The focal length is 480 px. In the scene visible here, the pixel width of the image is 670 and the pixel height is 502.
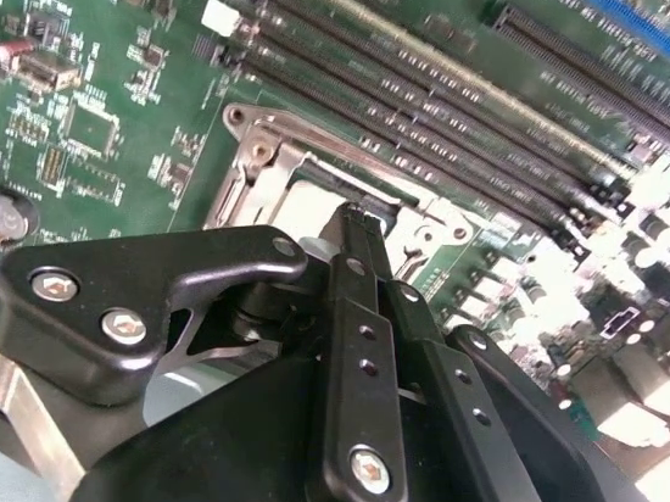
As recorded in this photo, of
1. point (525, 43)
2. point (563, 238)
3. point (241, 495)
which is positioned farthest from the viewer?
point (563, 238)

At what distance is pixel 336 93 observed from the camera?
16.1 cm

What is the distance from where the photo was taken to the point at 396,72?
158 mm

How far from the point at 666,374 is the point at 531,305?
57mm

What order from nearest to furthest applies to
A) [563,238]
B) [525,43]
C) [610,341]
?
[525,43] < [563,238] < [610,341]

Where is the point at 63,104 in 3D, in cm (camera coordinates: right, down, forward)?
(-9.6, -5.2, 16.7)

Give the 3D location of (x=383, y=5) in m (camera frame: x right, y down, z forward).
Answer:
(0.015, -0.076, 0.151)

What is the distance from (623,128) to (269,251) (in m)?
0.135

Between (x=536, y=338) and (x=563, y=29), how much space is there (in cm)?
12.4

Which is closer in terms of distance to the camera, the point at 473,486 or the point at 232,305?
the point at 473,486

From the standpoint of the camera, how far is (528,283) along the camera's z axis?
201mm

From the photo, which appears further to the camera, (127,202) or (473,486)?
(127,202)

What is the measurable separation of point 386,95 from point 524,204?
0.065 meters

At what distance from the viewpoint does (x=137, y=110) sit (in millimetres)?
168

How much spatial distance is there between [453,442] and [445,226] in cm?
11.4

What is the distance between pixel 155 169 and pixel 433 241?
0.355ft

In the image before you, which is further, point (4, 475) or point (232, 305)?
point (4, 475)

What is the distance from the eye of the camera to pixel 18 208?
180mm

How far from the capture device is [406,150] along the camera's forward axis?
0.562 feet

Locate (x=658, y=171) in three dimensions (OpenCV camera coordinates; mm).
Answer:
(115, -28, 176)

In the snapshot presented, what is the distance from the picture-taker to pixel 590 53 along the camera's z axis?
157 mm

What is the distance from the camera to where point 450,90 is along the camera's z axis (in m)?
0.161

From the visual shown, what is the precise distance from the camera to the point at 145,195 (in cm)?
18.3
